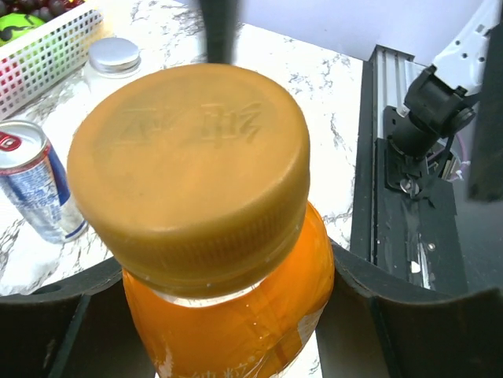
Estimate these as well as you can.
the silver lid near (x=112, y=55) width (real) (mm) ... 51
